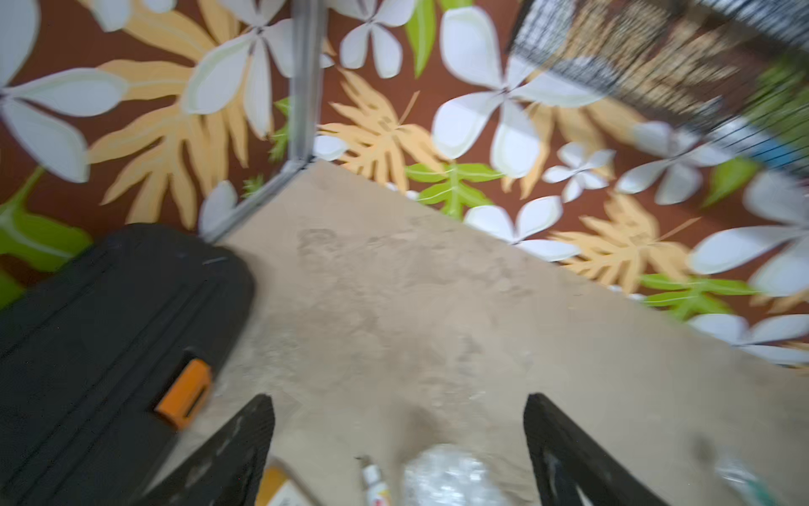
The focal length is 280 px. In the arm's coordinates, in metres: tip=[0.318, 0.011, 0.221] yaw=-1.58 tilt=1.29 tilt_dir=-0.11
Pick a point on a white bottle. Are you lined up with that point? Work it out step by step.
White bottle: pixel (372, 473)
Going straight down, the gripper lands at: (325, 502)
Offset right in the picture ≈ 0.038 m
Offset up in the picture ≈ 0.020 m
Picture right, in the arm's axes = (cos(yaw), sin(yaw)) = (cos(-1.58), sin(-1.58)) = (-0.009, -1.000)
Picture up, in the arm's axes = (-sin(yaw), cos(yaw)) = (1.000, -0.009)
Move = offset right × picture right + offset up × picture up = 0.038 × (-0.009, -1.000) + 0.020 × (1.000, -0.009) = (0.020, -0.038) m
Target = tip + move = (0.318, 0.011) + (0.020, -0.038) = (0.338, -0.027) m
Distance to move = √(0.020² + (-0.038)²) = 0.043 m
Lined up (within 0.02 m)? 0.043 ≥ 0.02, so no
